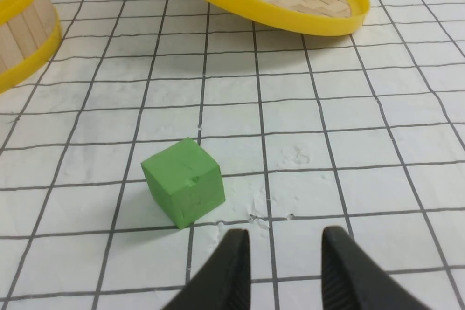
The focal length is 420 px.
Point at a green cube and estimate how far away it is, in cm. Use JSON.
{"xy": [182, 170], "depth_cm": 24.9}
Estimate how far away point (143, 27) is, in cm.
45.0
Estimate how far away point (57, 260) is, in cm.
24.9
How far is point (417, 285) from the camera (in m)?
0.233
